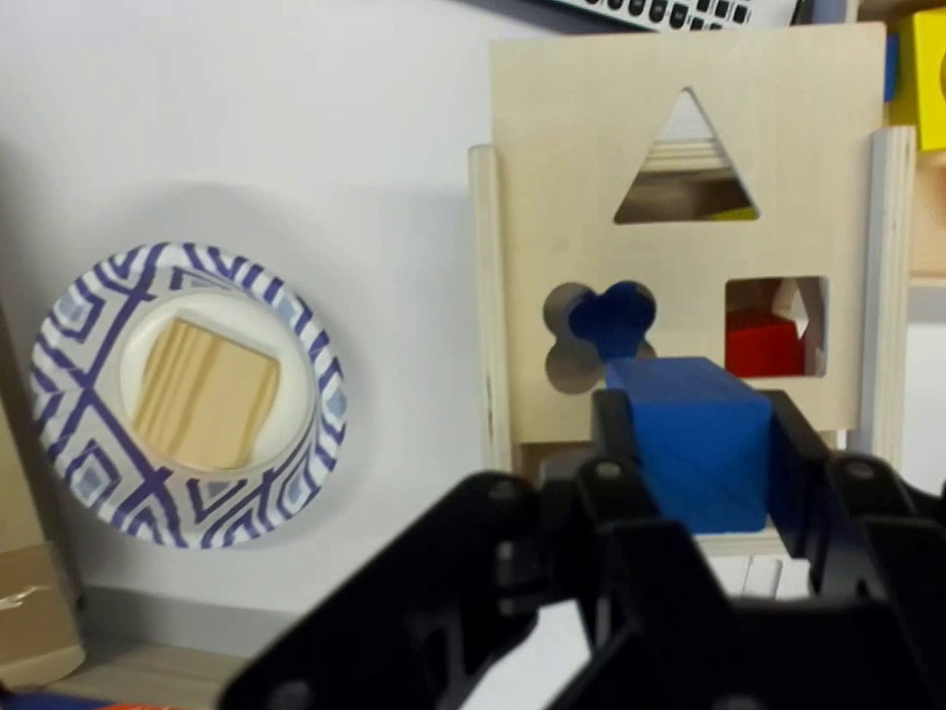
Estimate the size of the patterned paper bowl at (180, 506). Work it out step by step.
Physical size ≈ 15.2 cm
Opposite edges: (73, 284), (300, 510)
Size in the image = √((300 - 73)² + (510 - 284)²) = 320 px
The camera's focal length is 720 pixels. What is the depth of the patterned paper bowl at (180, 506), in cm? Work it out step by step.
Distance from the camera = focal length × physical size / size in the image = 720 × 15.2 / 320 = 34.2 cm
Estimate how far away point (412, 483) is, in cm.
39.1
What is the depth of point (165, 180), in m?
0.362
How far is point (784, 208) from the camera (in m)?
0.238
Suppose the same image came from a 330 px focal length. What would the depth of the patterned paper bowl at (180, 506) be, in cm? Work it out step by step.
Distance from the camera = focal length × physical size / size in the image = 330 × 15.2 / 320 = 15.7 cm
